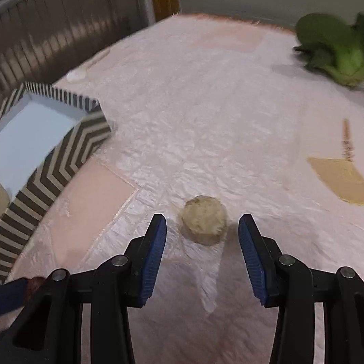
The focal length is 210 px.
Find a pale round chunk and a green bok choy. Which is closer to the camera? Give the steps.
Pale round chunk: pixel (205, 224), depth ≈ 11.5 cm
Green bok choy: pixel (347, 57), depth ≈ 19.0 cm
Compare the depths: 11.5 < 19.0
Answer: pale round chunk
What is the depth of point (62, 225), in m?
0.13
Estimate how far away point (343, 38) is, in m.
0.17
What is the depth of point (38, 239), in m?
0.12
